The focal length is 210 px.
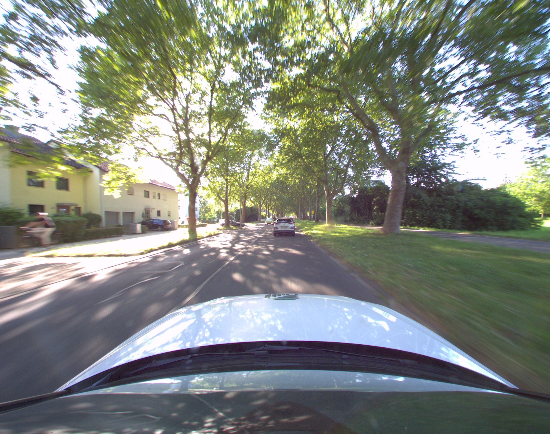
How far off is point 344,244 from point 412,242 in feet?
8.91

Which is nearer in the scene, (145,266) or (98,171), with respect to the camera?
(145,266)

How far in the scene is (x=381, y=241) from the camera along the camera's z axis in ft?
32.6

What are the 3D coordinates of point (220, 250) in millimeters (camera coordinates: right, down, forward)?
(-2802, 1628, 9838)

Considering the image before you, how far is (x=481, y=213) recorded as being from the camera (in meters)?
17.1

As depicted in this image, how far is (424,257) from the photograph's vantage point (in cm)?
601

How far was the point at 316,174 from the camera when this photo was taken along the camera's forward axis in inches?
1089

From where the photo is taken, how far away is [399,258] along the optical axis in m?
5.95

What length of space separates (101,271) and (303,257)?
21.3ft

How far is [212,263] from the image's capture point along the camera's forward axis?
6914mm

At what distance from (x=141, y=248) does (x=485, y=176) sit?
28212mm

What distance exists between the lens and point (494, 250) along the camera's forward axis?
659 cm

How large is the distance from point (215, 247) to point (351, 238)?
24.3ft

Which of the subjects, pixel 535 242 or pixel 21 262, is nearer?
pixel 21 262

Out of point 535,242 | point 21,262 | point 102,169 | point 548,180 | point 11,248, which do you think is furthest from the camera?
point 548,180

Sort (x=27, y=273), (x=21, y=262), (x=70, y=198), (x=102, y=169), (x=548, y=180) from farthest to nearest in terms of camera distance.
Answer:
(x=548, y=180) → (x=102, y=169) → (x=70, y=198) → (x=21, y=262) → (x=27, y=273)

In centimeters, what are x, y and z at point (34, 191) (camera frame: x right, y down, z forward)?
(-2051, -206, 1726)

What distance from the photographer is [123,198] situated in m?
25.1

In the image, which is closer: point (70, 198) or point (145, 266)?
point (145, 266)

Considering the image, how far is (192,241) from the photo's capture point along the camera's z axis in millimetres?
13553

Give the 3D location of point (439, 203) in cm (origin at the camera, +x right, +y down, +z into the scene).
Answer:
(1525, -120, 1957)

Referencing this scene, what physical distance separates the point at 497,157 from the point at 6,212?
30584 millimetres

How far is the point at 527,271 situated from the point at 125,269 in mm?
9994
